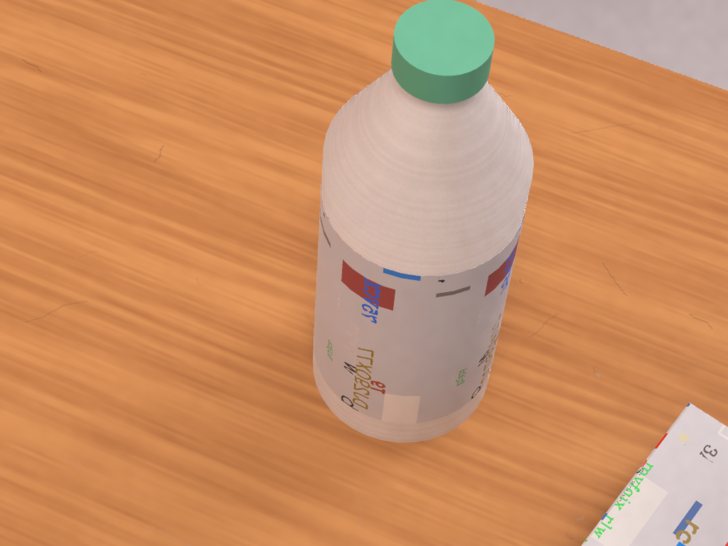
From the camera's viewpoint, is the bottle at <419, 231> closer in than pixel <426, 488>?

yes

How much further from the camera does pixel <177, 373> appear to be than pixel <416, 48>? Tell me briefly.

With pixel <416, 48> set to zero depth, pixel <177, 373> sits at 15.4 centimetres.

In terms of depth, which comes first from the camera: pixel <263, 140> or pixel <353, 355>? Tell me briefly.

Of pixel <263, 140> and pixel <353, 355>, the shallower in depth is pixel <353, 355>.

What's the range from the camera to pixel <485, 222>? Tell me briefly.

Relative to the camera, pixel <485, 222> sits at a depth of 54.9 centimetres.

Distance of pixel <481, 145> from the lens? Tell me briefly.

Pixel <481, 145> lies at roughly 53.7 centimetres from the camera.

